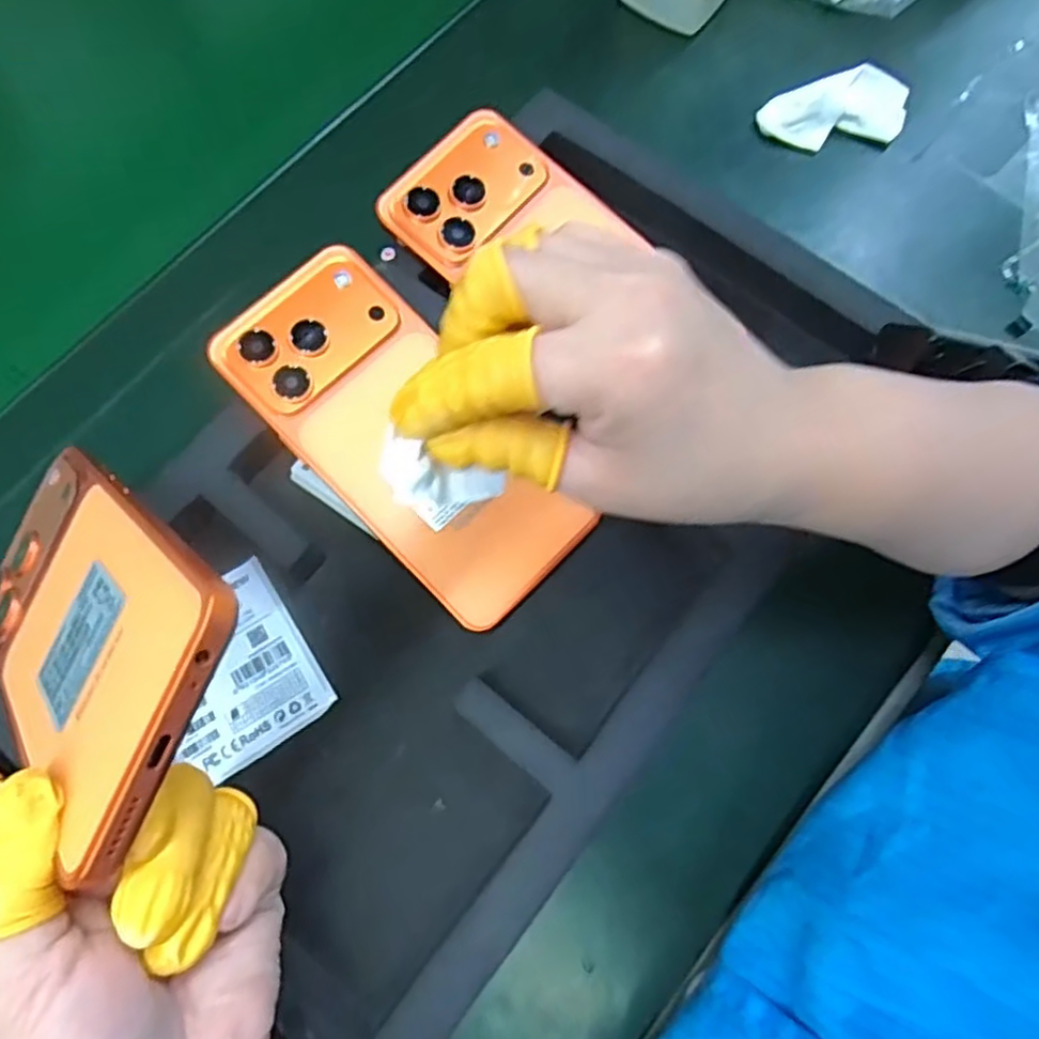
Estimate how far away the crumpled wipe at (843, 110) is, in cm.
36.8
